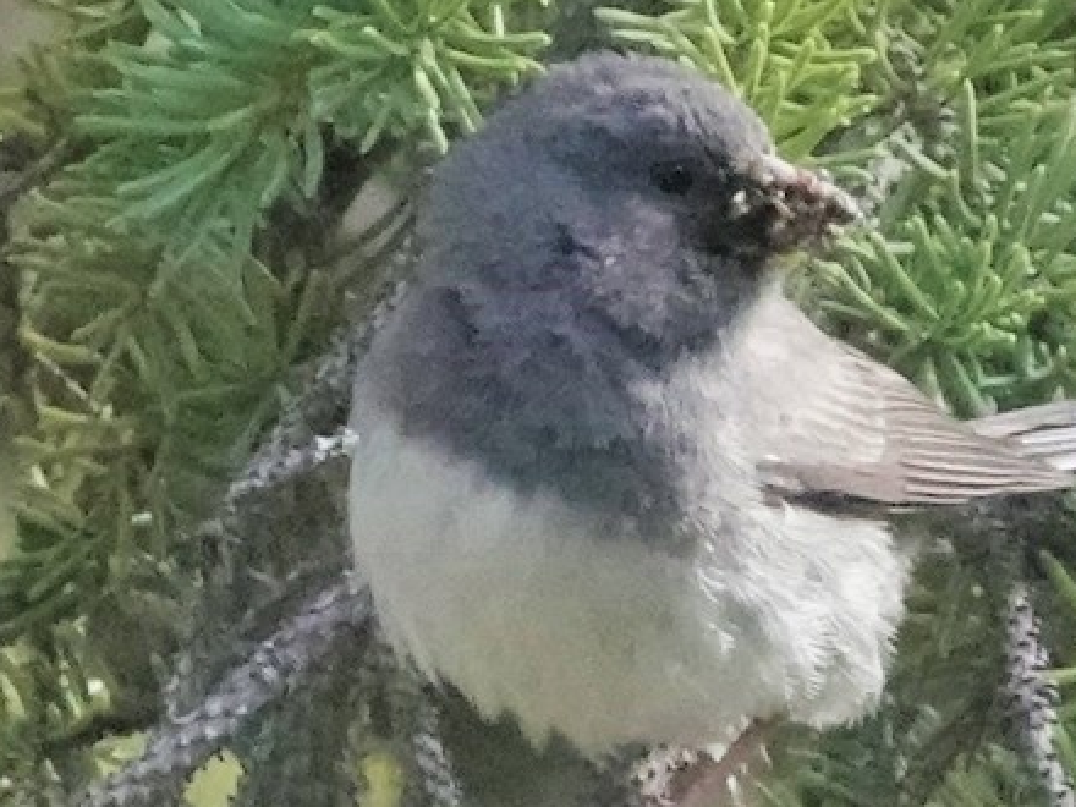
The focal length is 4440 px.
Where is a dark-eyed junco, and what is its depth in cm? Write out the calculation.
Pixel: (661, 434)
Edge pixels: (414, 265), (898, 590)
Size in the image = sqrt((898 - 414)^2 + (590 - 265)^2) = 583 px
Real size ≈ 5.7 cm
Distance from the camera = focal length * real size / size in the image = 4440 * 5.7 / 583 = 43.4 cm
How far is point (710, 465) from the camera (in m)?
0.444
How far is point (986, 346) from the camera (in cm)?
38.1
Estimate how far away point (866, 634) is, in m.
0.432
